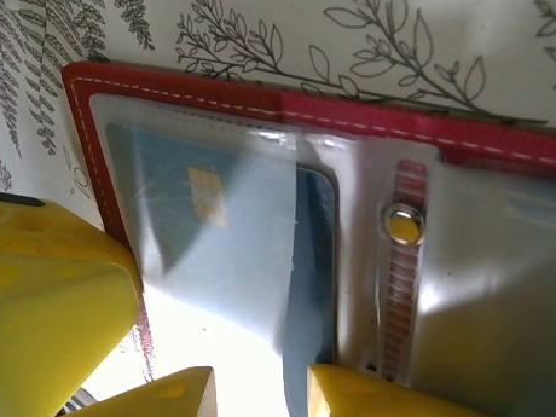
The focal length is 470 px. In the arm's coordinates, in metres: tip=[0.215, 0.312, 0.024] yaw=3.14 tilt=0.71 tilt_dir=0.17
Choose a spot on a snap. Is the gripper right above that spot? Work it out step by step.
Snap: pixel (403, 226)
Spot straight below the gripper: (292, 358)
Gap right in the image ≈ 0.018 m
Gap up in the image ≈ 0.040 m
Image right, in the arm's axes = (cos(yaw), sin(yaw)) = (cos(3.14), sin(3.14)) = (-1.000, 0.002)
Image up, in the arm's axes = (-sin(yaw), cos(yaw)) = (-0.002, -1.000)
Move = gap right × image right + gap up × image up = 0.018 × (-1.000, 0.002) + 0.040 × (-0.002, -1.000) = (-0.018, -0.040) m
New position = tip + move = (0.215, 0.312) + (-0.018, -0.040) = (0.197, 0.272) m
Distance to move = √((-0.018)² + (-0.040)²) = 0.044 m
Lined up (within 0.02 m)? 0.044 ≥ 0.02, so no
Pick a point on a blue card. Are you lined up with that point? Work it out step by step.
Blue card: pixel (172, 209)
Spot straight below the gripper: (292, 358)
Gap right in the image ≈ -0.031 m
Gap up in the image ≈ 0.026 m
Image right, in the arm's axes = (cos(yaw), sin(yaw)) = (cos(3.14), sin(3.14)) = (-1.000, 0.002)
Image up, in the arm's axes = (-sin(yaw), cos(yaw)) = (-0.002, -1.000)
Move = gap right × image right + gap up × image up = -0.031 × (-1.000, 0.002) + 0.026 × (-0.002, -1.000) = (0.031, -0.026) m
New position = tip + move = (0.215, 0.312) + (0.031, -0.026) = (0.246, 0.286) m
Distance to move = √(0.031² + (-0.026)²) = 0.040 m
Lined up (within 0.02 m)? 0.040 ≥ 0.02, so no
